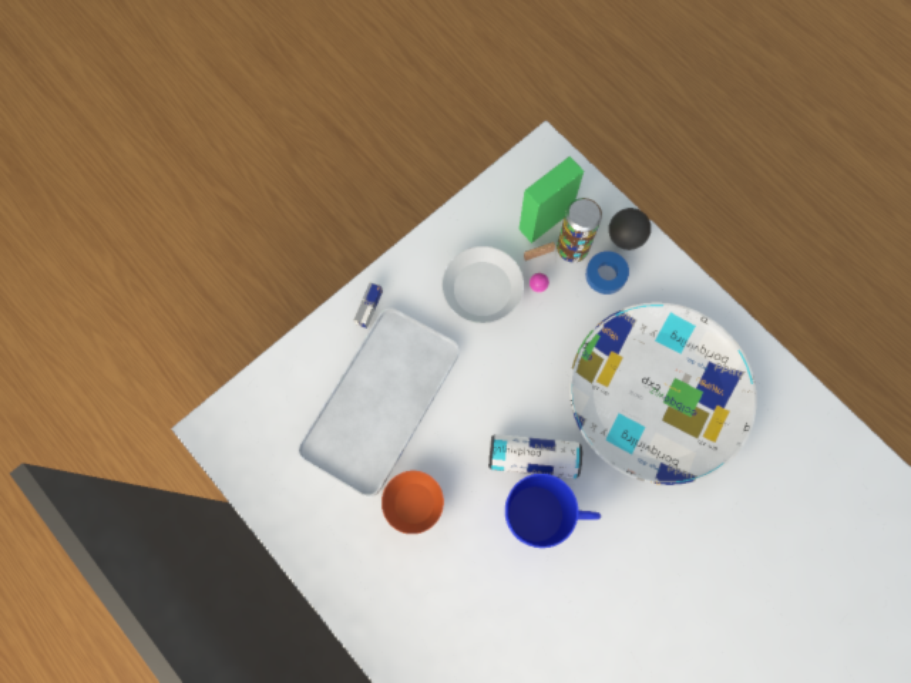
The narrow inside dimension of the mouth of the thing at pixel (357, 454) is 14cm.
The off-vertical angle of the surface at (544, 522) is 90 deg.
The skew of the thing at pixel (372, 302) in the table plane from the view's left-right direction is 69 deg.
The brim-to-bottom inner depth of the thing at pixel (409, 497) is 3cm.
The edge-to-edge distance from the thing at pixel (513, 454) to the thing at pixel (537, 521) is 1cm.
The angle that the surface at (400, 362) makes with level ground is 0 deg.
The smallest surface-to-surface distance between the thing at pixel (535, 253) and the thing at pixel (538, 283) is 3cm.
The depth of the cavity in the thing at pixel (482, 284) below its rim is 2cm.
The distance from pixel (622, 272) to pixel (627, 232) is 6cm.
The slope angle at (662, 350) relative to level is 0 deg.
